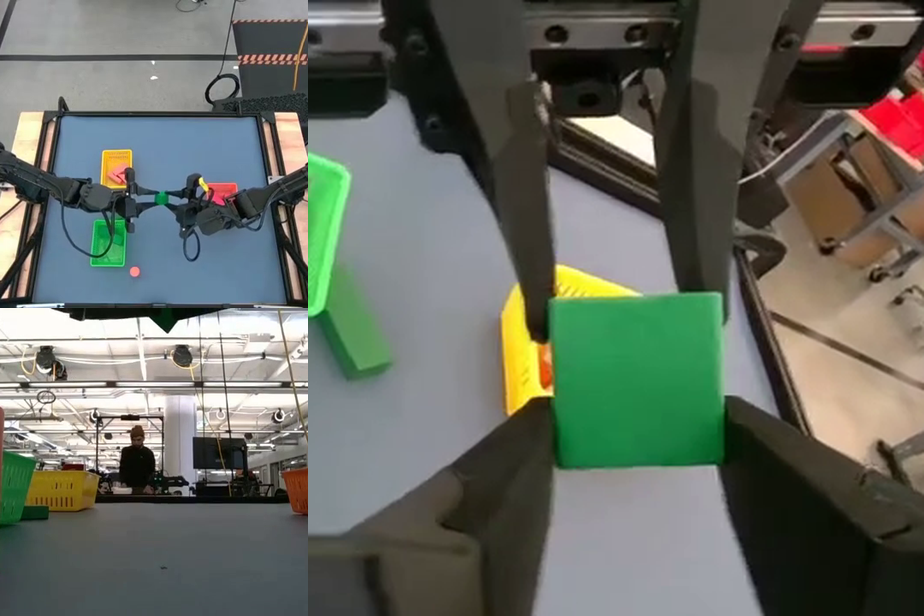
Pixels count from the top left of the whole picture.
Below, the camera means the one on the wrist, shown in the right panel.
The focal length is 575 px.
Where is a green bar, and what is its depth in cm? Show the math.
Pixel: (350, 332)
Endpoints: (324, 335), (371, 311)
Apparent size = √((371 - 324)² + (335 - 311)²) = 53 px
Physical size ≈ 2.9 cm
Depth = focal length × physical size / apparent size = 575 × 2.9 / 53 = 31.5 cm
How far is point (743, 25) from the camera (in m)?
0.12
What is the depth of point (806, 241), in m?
3.48
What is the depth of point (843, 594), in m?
0.06
